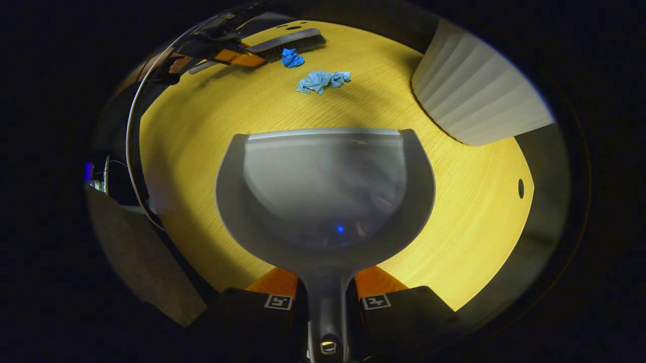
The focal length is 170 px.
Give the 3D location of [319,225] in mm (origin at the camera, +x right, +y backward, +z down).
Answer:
(-4, -153, 44)

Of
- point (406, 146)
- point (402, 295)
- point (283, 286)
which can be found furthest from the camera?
point (406, 146)

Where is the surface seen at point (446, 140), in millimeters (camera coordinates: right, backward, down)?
(167, -165, -69)

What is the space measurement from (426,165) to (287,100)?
0.199m

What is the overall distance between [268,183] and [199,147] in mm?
171

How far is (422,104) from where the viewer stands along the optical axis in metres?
0.164

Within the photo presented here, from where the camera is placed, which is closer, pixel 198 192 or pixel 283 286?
pixel 283 286

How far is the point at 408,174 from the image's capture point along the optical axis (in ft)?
0.503

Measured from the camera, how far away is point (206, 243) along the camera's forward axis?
0.609 ft

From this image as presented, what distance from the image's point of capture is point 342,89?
0.189 meters

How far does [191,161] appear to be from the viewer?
7.97 inches

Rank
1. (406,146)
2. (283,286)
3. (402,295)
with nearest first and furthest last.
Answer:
(402,295)
(283,286)
(406,146)

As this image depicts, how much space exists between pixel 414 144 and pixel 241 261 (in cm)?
26.7

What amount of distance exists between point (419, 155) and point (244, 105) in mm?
256

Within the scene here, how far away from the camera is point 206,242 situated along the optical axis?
18.6 cm

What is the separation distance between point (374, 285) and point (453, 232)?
5.98 inches

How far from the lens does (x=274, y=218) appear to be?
0.508ft

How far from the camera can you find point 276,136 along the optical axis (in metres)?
0.166

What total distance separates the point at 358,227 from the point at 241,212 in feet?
0.380

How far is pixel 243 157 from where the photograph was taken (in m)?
0.165

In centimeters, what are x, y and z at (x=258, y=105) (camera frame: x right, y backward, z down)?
(-9.9, -20.0, -13.7)

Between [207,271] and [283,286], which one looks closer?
[283,286]

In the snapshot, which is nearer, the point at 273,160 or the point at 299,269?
the point at 299,269
